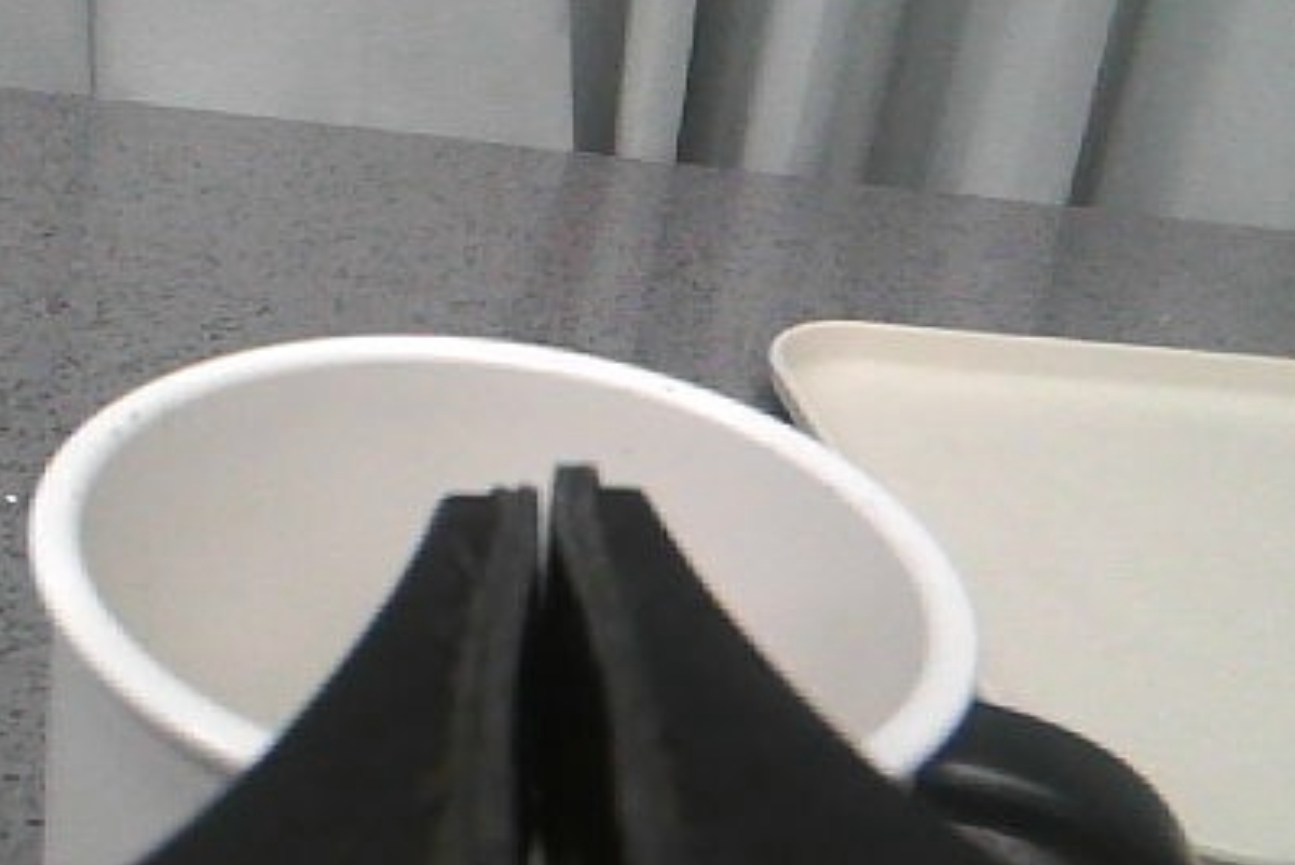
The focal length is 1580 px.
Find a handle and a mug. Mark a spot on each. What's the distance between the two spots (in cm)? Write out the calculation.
Handle: pixel (1024, 775), depth ≈ 16.8 cm
Mug: pixel (225, 526), depth ≈ 18.8 cm
Gap in the image plane ≈ 9.1 cm
Depth gap = 18.8 − 16.8 = 2.0 cm
Total distance = √(gap in the image plane² + depth gap²) = √(9.1² + 2.0²) = 9.3 cm
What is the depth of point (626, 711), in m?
0.082
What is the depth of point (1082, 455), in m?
0.414
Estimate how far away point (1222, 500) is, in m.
0.400
